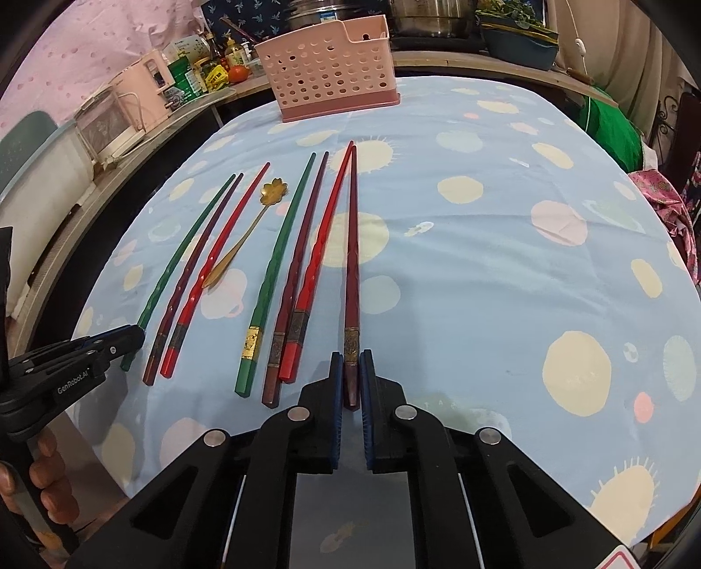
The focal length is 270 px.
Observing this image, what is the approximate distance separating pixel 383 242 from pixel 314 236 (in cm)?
4.9

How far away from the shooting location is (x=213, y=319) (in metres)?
0.163

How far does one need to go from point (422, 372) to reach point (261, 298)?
10.2cm

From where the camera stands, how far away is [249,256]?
188mm

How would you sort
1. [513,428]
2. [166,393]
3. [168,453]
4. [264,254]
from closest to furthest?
[513,428] → [168,453] → [166,393] → [264,254]

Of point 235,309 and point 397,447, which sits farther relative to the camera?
point 235,309

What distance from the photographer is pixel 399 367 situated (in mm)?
123

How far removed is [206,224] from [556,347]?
0.954 ft

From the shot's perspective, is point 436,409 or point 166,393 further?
point 166,393

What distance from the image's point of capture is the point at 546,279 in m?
0.128

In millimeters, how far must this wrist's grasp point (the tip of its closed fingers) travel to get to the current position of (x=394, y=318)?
33

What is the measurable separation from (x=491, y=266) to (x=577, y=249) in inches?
2.78

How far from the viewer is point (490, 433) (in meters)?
0.061

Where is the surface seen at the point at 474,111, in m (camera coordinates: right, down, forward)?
(0.156, -0.234, 0.263)

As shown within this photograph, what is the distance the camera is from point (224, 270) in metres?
0.187

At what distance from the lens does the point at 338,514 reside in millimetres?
89

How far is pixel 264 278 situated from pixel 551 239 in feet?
0.627

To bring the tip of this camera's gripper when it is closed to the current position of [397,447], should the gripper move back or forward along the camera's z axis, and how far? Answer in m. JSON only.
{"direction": "back", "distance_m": 0.066}

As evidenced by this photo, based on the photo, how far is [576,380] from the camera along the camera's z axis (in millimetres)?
95

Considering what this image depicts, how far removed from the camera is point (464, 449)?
0.201 feet

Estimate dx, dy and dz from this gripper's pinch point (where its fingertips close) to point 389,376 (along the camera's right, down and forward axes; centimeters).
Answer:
(1.6, 0.2, -0.7)

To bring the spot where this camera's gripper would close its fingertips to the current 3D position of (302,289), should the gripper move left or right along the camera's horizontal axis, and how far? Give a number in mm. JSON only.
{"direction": "left", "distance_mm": 30}

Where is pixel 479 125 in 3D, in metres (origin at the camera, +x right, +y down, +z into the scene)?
(0.143, -0.190, 0.237)

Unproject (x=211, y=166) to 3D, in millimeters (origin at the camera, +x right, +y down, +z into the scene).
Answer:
(-203, -184, 321)

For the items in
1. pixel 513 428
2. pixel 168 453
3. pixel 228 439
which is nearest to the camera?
pixel 228 439

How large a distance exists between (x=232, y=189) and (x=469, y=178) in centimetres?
23.1

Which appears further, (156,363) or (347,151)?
(347,151)
